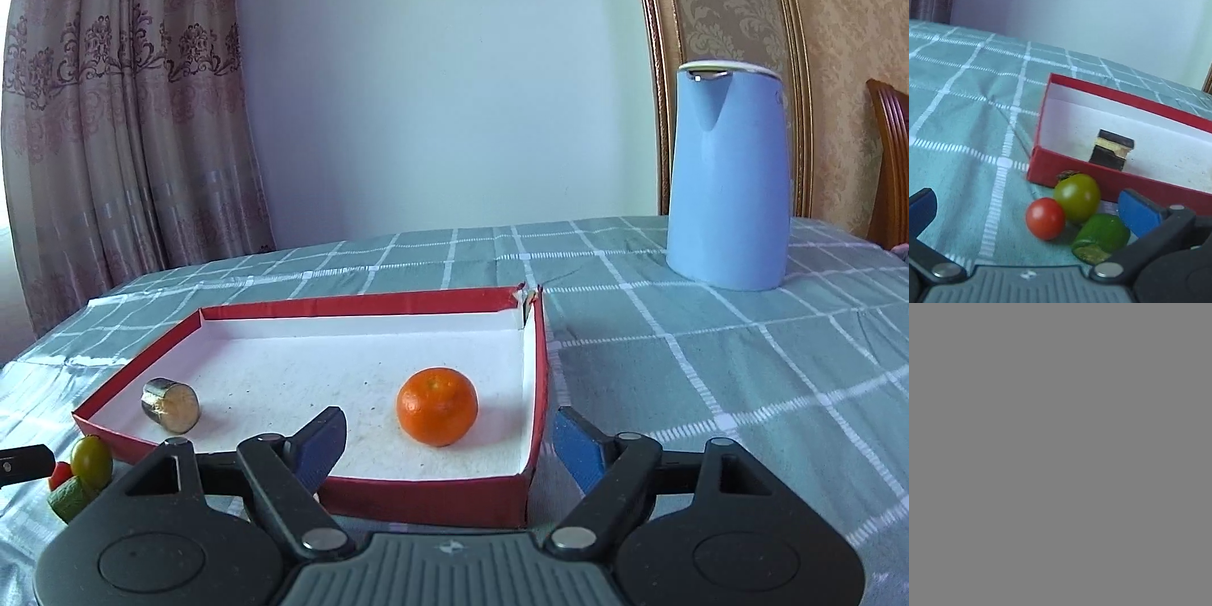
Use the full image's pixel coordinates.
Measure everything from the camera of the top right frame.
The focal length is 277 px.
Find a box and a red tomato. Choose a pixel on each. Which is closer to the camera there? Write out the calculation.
Box: at (1147, 185), depth ≈ 20.5 cm
Red tomato: at (1045, 217), depth ≈ 16.6 cm
Comparison: 16.6 < 20.5
Answer: red tomato
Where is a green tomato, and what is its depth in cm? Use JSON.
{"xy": [1078, 197], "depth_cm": 18.1}
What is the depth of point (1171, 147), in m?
0.328
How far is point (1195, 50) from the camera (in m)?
0.998
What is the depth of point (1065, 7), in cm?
110.6
